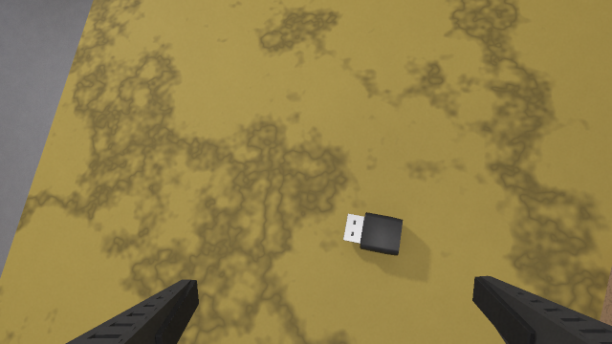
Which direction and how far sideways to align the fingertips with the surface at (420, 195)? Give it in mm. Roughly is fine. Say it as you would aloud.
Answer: Right: fifty-one millimetres
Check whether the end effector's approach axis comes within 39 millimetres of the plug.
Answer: Yes
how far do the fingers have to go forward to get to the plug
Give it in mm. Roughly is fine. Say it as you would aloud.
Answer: Thirty-eight millimetres
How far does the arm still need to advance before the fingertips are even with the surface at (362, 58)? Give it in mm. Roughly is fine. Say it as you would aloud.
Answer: One hundred three millimetres
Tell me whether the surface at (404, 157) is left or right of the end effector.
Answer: Right
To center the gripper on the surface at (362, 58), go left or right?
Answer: Right
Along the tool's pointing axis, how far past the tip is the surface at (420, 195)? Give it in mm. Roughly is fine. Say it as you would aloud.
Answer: Fifty-three millimetres
